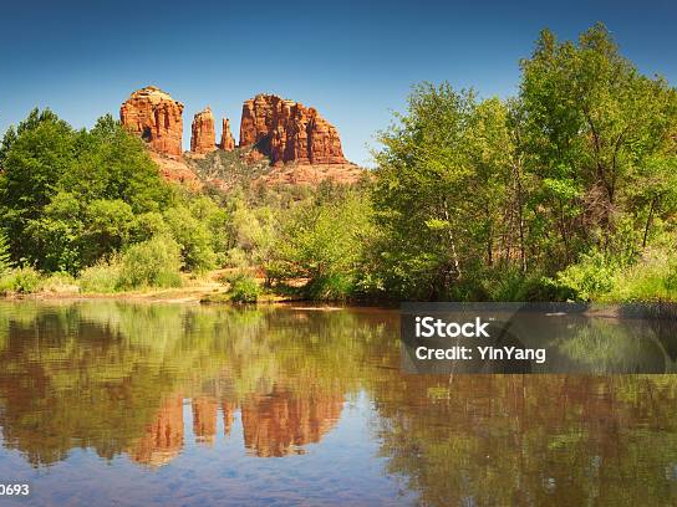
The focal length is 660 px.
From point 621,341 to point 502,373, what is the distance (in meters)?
5.75

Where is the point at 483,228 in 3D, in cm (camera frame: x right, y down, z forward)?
(630, -111, 2890)

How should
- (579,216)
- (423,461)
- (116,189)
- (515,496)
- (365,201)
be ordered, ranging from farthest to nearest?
(116,189) > (365,201) > (579,216) > (423,461) > (515,496)

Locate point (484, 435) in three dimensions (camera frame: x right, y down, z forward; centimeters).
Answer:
(195, 243, 889)

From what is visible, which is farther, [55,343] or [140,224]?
[140,224]

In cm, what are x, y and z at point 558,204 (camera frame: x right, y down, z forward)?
(846, -189, 2567)

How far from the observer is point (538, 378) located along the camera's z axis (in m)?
13.1

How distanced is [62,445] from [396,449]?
434cm

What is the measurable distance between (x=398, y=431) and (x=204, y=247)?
45.9m

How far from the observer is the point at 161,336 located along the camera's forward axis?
21.6m

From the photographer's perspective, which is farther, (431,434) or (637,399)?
(637,399)

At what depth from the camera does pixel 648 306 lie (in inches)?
840

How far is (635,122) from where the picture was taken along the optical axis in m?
24.0

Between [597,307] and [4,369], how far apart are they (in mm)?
18423

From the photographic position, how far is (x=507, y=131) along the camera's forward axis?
26956mm

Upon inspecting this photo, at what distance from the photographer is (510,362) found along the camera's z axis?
1523 centimetres

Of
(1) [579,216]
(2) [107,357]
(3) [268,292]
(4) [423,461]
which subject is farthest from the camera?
(3) [268,292]

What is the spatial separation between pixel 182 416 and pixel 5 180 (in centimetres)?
5047

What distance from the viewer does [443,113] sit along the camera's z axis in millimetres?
30422

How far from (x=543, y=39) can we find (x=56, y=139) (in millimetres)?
42600

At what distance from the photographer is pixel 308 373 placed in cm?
1428

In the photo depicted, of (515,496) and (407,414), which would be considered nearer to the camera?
(515,496)

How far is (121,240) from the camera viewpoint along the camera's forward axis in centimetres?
5253
